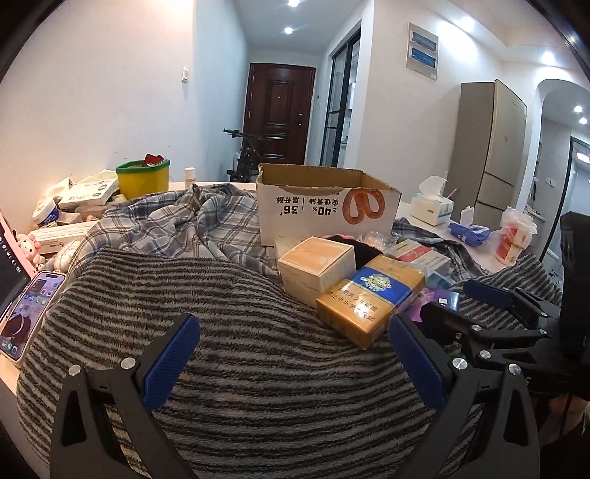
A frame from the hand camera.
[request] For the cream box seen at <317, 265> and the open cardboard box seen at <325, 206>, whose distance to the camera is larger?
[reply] The open cardboard box
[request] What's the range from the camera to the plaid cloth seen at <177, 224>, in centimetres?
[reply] 33 centimetres
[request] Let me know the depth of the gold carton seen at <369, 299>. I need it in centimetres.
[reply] 16 centimetres
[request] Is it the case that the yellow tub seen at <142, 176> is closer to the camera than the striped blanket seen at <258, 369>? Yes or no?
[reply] No
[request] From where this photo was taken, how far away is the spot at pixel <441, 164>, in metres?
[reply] 1.65 metres
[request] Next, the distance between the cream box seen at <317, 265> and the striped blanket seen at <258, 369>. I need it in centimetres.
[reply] 10 centimetres
